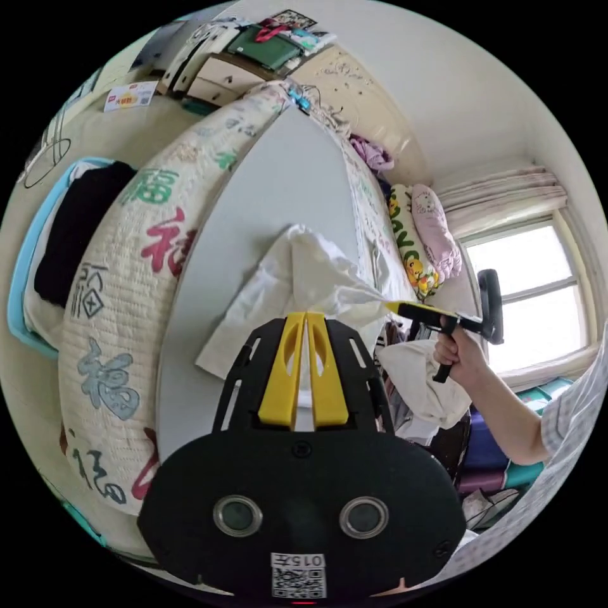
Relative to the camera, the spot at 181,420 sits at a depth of 16 cm.
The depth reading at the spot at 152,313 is 18 cm.
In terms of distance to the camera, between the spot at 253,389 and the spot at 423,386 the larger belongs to the spot at 423,386.
